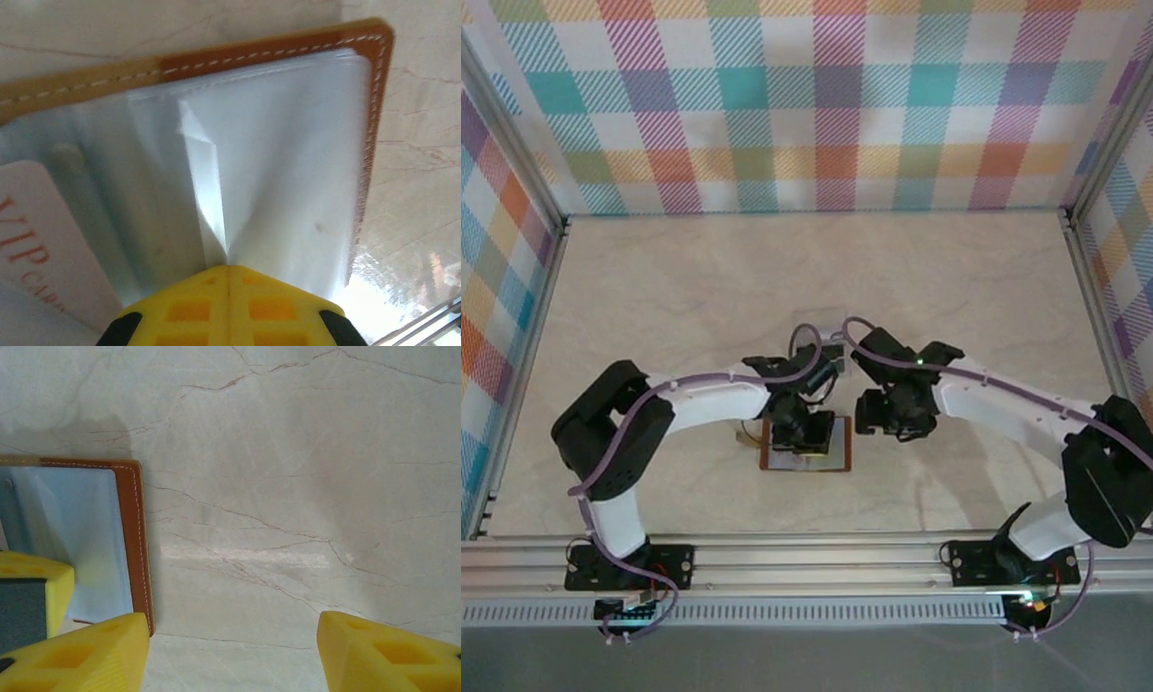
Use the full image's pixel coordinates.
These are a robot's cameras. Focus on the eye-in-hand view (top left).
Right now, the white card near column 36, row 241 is 2.3 in from the gripper tips.
